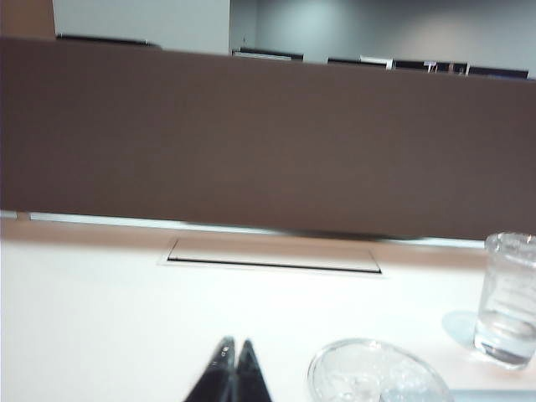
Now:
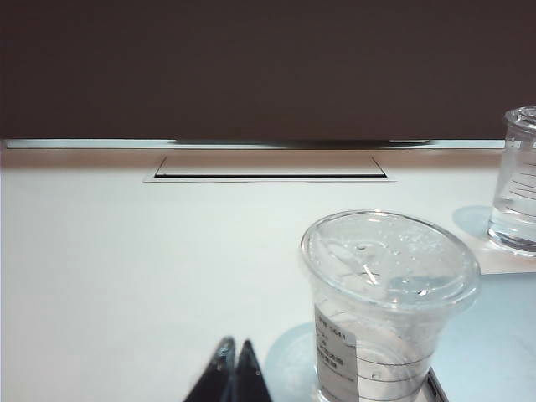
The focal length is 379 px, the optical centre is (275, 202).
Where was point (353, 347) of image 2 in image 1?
out of view
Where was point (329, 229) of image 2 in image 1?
[332, 359]
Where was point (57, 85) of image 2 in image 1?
[87, 169]
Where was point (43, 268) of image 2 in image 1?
[62, 354]
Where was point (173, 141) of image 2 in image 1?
[187, 222]
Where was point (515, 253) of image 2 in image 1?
[498, 364]
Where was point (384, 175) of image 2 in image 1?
[380, 271]
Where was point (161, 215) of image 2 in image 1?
[172, 302]
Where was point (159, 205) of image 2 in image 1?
[170, 291]
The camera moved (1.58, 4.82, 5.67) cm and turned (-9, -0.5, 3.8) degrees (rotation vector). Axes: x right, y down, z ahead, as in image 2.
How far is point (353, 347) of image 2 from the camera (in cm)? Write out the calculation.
Same point in image 1: out of view, so can't triangulate
Estimated depth ≈ 20.0 cm
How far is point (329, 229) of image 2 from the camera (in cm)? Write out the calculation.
Same point in image 1: (332, 359)
Lens distortion: small
With the camera's turn undone = (332, 359) rotated by (9, 0.5, -3.8) degrees = (340, 289)
Disparity in y = 289 - 229 = 60 px
Pixels from centre = 289 - 202 = 87 px
Depth = (focal length * move down - pixels from centre * move ahead) / disparity = (379 * 4.82 - 87 * 5.67) / 60 = (1826.78 - 493.29) / 60 = 1333.49 / 60 = 22.2 cm
